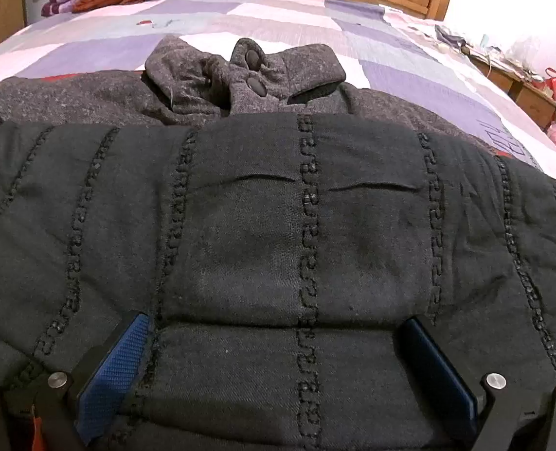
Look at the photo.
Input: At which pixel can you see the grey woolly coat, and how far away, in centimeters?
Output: (241, 82), 16.6 centimetres
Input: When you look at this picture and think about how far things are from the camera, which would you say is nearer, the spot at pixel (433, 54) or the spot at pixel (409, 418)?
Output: Pretty sure it's the spot at pixel (409, 418).
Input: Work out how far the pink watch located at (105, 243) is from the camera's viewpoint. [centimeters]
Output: I don't see the pink watch anywhere in the frame.
